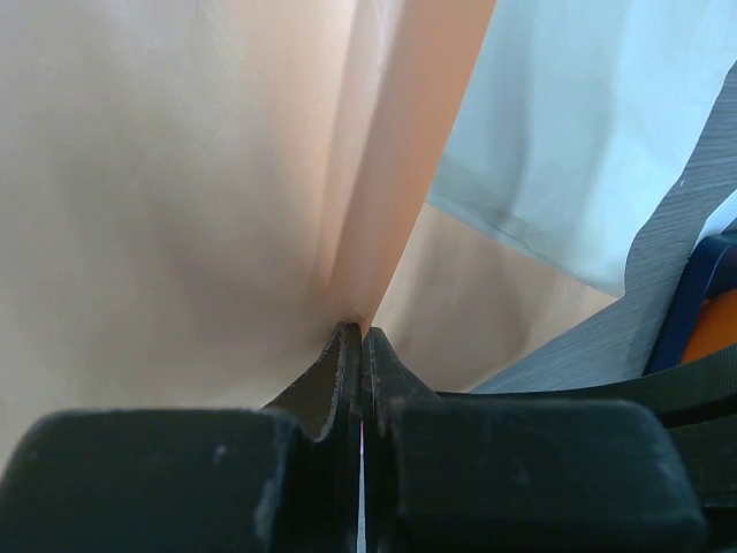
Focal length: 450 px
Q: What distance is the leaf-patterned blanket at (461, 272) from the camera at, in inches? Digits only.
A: Not in view.
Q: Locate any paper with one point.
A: (173, 173)
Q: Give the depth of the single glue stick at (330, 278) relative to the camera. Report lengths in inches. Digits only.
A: Not in the image.
